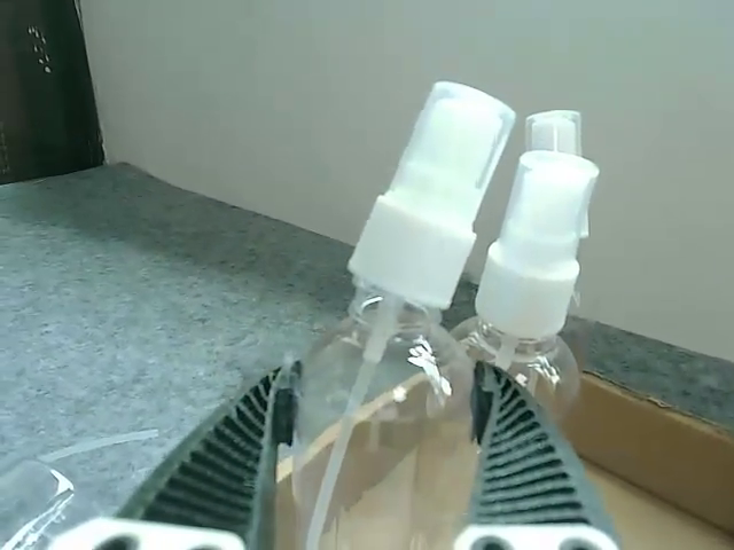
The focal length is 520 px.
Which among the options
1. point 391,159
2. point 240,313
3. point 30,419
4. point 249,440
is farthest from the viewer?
point 391,159

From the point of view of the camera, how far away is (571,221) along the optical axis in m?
0.11

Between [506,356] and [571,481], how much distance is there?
0.05 metres

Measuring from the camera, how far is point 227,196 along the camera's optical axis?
0.51 meters

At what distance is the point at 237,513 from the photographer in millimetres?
81

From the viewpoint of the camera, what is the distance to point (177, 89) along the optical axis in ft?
1.64

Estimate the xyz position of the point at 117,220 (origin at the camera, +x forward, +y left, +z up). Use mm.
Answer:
(451, 228, 48)

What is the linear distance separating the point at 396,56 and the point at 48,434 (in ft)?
0.99

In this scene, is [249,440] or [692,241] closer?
[249,440]

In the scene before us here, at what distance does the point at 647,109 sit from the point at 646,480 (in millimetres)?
194

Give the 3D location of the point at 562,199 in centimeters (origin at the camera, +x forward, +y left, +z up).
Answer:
(10.9, -3.8, 1.6)

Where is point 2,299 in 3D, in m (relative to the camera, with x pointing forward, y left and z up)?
(0.326, 0.237, -0.015)

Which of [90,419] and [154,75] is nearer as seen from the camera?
[90,419]

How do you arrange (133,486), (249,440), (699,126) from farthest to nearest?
(699,126)
(133,486)
(249,440)

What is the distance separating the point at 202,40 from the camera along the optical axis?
1.505ft

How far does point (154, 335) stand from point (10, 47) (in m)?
0.42

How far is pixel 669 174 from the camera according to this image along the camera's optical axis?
0.951 feet

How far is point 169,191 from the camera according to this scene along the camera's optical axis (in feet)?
1.72

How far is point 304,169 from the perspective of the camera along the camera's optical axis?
0.44 m

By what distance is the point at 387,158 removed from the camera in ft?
1.28

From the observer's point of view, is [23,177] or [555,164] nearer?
[555,164]

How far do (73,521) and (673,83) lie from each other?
0.34 m
